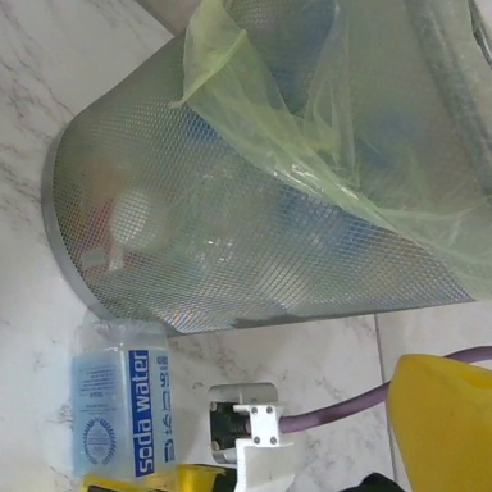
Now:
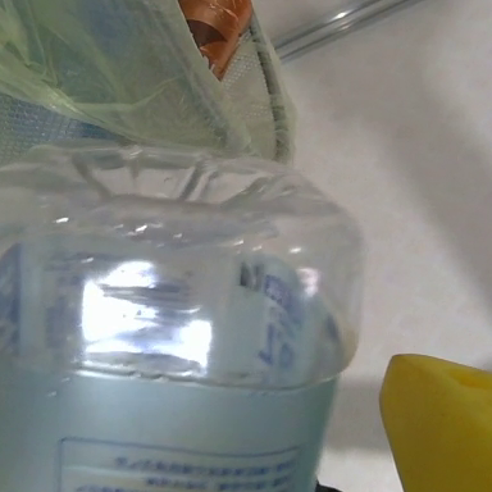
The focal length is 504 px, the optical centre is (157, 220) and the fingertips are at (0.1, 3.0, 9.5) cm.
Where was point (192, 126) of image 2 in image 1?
out of view
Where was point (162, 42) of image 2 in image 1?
[485, 161]
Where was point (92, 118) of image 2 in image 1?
[387, 222]
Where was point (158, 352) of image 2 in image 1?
out of view
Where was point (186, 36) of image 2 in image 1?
out of view
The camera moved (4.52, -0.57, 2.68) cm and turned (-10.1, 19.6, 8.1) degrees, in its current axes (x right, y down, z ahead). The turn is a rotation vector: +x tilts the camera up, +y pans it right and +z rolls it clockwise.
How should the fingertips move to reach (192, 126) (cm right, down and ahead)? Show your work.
Same point in image 1: out of view, so can't triangulate
Depth by eye ≈ 19.9 cm
Right of the camera = (x - centre x) × depth / focal length = (192 - 157) × 19.9 / 504 = 1.4 cm
Down from the camera = (y - centre y) × depth / focal length = (126 - 220) × 19.9 / 504 = -3.7 cm
From the fingertips = (right, down, depth) - fingertips = (1.4, -3.7, 19.9) - (0.1, 3.0, 9.5) = (1.3, -6.7, 10.4) cm
Between the fingers? no
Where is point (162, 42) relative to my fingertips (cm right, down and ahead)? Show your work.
Same point in image 1: (485, 161)
Lens distortion: small
Without the rotation = (485, 161) rotated by (10.1, -19.6, -8.1) degrees = (270, 52)
Parallax in x = 270 - 162 = 108 px
Pixels from centre = 270 - 157 = 113 px
Depth = (focal length × move right - pixels from centre × move ahead) / parallax = (504 × 4.52 - 113 × 2.68) / 108 = (2278.08 - 302.84) / 108 = 1975.24 / 108 = 18.3 cm
Right of the camera = (x - centre x) × depth / focal length = (162 - 157) × 18.3 / 504 = 0.2 cm
Down from the camera = (y - centre y) × depth / focal length = (42 - 220) × 18.3 / 504 = -6.5 cm
From the fingertips = (right, down, depth) - fingertips = (0.2, -6.5, 18.3) - (0.1, 3.0, 9.5) = (0.1, -9.5, 8.8) cm
Between the fingers? no
